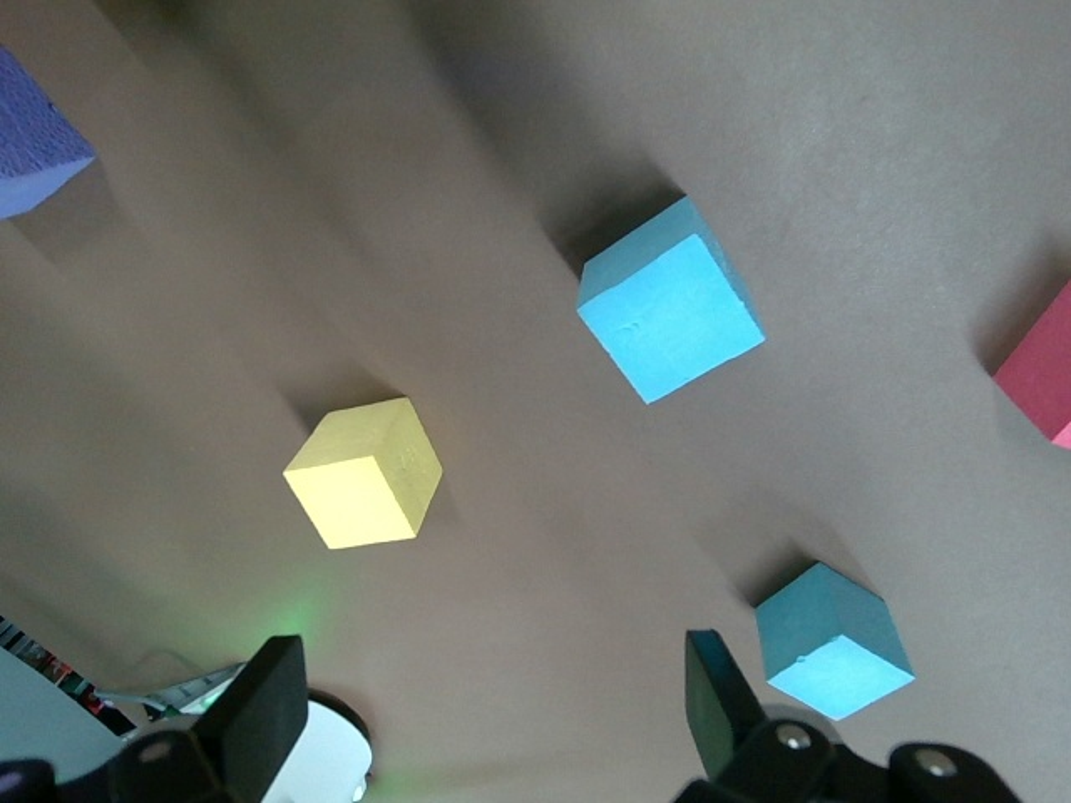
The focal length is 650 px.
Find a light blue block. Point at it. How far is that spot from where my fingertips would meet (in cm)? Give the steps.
Where the fingertips would meet: at (496, 640), depth ≈ 16.4 cm
Light blue block: at (830, 641), depth ≈ 37.1 cm
Forward = object depth - fingertip depth = 37.1 - 16.4 = 20.7 cm
Right of the fingertips ≈ 17.9 cm
Down from the fingertips ≈ 7.7 cm
Straight-line distance = √(forward² + right² + down²) = √(20.7² + 17.9² + 7.7²) = 28.4 cm
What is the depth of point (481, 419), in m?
0.395
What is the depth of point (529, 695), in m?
0.535
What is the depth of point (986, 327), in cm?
32.0
